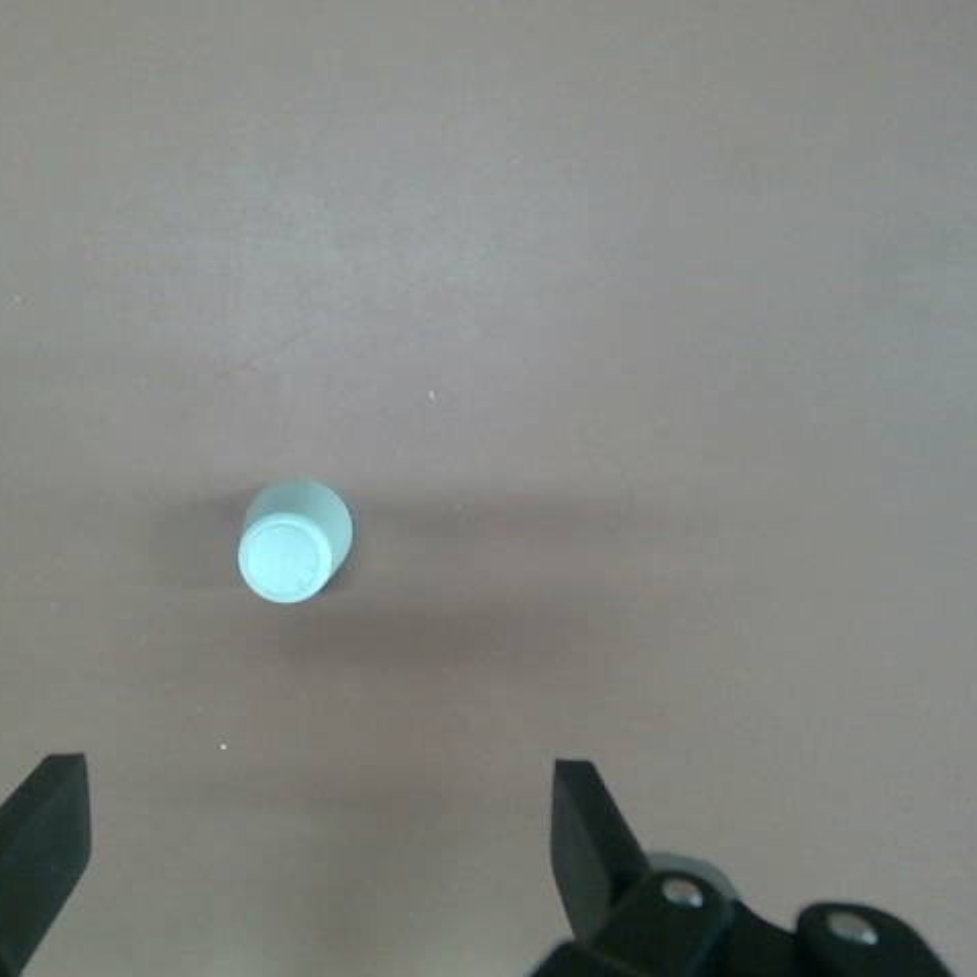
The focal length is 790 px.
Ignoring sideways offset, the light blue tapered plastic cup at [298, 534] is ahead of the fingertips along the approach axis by 30 centimetres.
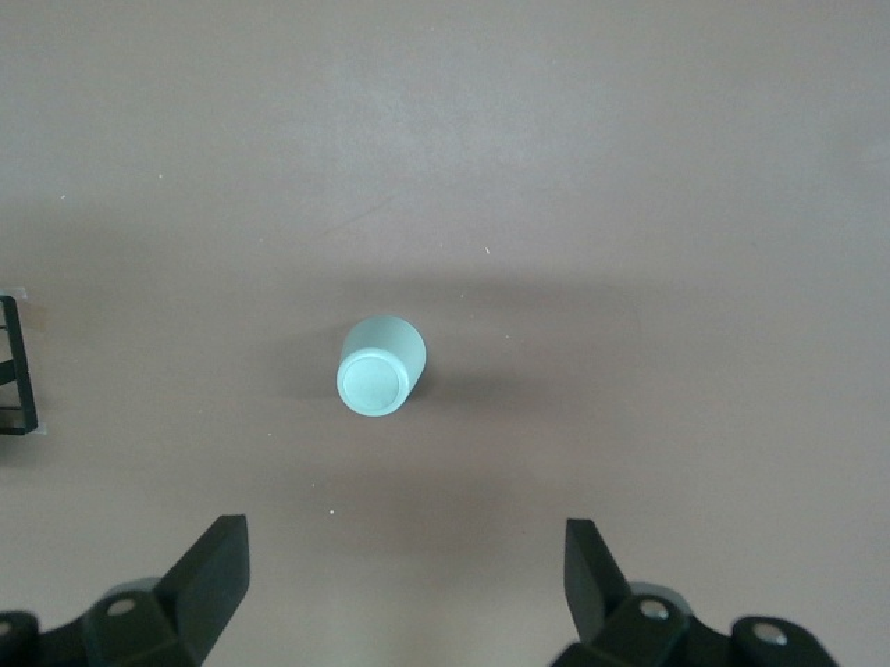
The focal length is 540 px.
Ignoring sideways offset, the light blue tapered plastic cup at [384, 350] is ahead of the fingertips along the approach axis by 25 centimetres.
